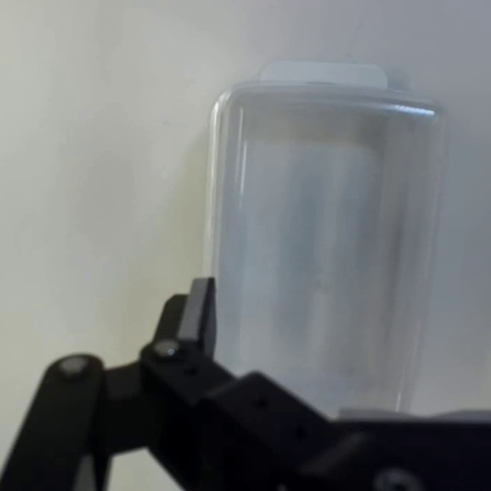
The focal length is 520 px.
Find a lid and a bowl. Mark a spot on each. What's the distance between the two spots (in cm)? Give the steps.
Lid: pixel (324, 73), depth: about 24.9 cm
Bowl: pixel (324, 211), depth: about 26.0 cm
Difference across the image: about 6.6 cm
Depth difference = 26.0 - 24.9 = 1.1 cm
Distance = sqrt(difference across the image^2 + depth difference^2) = sqrt(6.6^2 + 1.1^2) = 6.7 cm
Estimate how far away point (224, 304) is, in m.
0.27
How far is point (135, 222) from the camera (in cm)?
26.8
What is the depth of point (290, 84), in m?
0.25
